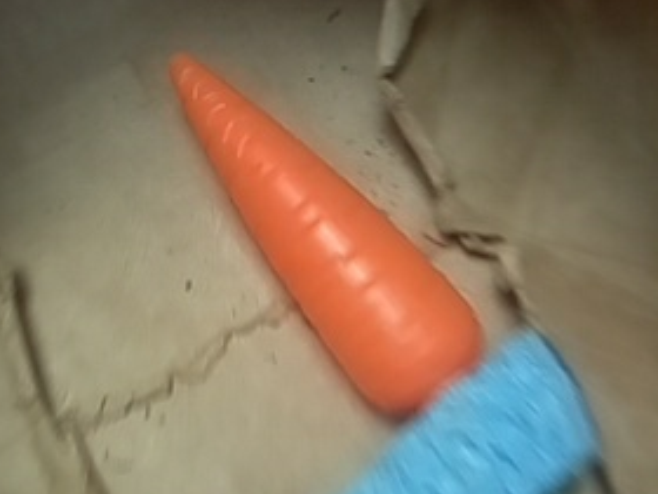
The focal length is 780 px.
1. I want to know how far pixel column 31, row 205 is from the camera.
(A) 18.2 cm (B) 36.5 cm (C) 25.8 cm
A
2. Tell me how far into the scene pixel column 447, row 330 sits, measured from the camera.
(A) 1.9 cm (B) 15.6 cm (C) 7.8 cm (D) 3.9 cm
B
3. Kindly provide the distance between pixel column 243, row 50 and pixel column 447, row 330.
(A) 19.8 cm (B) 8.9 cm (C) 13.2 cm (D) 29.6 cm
B
